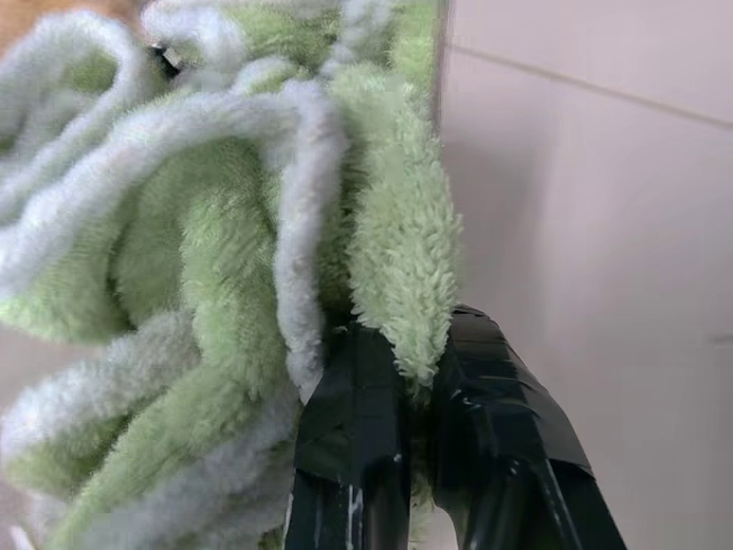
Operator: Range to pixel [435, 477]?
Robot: 6.6 centimetres
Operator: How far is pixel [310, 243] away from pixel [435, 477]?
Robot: 4.0 centimetres
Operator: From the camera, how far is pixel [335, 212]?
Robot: 7.5 centimetres
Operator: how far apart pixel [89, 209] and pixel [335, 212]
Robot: 3.7 centimetres
